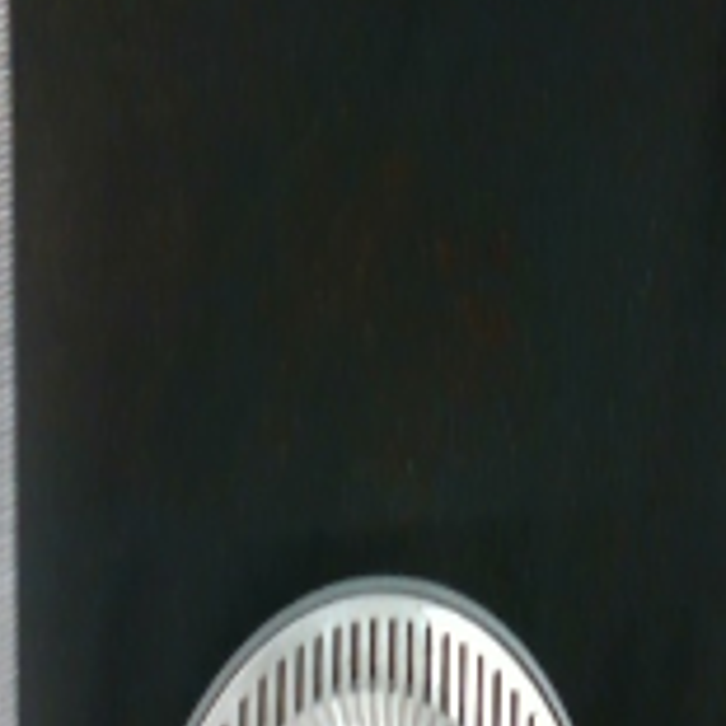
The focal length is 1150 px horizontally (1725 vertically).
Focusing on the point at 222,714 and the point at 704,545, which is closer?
the point at 222,714

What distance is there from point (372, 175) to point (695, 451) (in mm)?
130

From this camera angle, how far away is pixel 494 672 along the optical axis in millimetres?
363

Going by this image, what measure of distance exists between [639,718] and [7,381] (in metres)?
0.22

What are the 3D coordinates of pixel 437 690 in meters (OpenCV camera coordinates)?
(0.024, 0.069, 0.360)

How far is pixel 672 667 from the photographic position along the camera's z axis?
0.40m

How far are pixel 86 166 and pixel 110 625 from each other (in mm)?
98

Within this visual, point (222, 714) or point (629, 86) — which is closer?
point (222, 714)

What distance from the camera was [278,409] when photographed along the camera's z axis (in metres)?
0.38

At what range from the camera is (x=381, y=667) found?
14.09 inches

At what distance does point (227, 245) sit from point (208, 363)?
0.03 meters

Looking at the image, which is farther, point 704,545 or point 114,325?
point 704,545

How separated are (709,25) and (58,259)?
0.23 metres

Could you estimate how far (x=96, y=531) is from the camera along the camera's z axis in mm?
371

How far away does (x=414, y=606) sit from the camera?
1.182 ft

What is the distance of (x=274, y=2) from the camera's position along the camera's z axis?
37.8 cm

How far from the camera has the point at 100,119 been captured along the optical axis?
0.37 metres

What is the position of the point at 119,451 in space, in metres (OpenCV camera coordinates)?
(-0.078, 0.019, 0.372)

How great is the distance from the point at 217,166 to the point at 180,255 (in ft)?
0.07

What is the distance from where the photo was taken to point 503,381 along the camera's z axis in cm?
38.8

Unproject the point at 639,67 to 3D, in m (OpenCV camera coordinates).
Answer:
(0.095, -0.068, 0.394)
